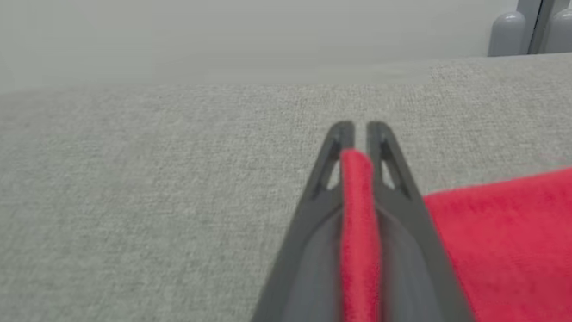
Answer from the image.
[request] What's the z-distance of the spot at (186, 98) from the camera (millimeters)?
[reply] approx. 251 mm
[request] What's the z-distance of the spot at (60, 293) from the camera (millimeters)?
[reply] approx. 169 mm
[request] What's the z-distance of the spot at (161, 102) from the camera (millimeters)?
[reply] approx. 252 mm
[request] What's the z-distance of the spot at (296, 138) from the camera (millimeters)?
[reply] approx. 205 mm
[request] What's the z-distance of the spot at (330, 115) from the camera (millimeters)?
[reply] approx. 215 mm
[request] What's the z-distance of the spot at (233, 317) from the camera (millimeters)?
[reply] approx. 147 mm
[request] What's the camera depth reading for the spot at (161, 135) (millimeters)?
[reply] approx. 226 mm
